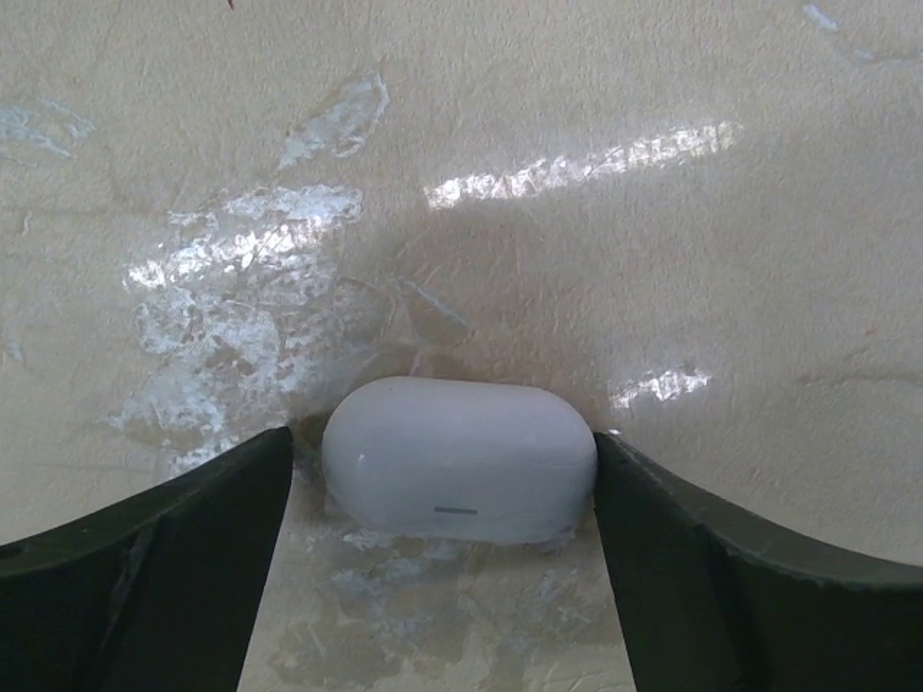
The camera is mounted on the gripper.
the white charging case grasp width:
4 cm
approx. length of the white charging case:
7 cm
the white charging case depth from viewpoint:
13 cm
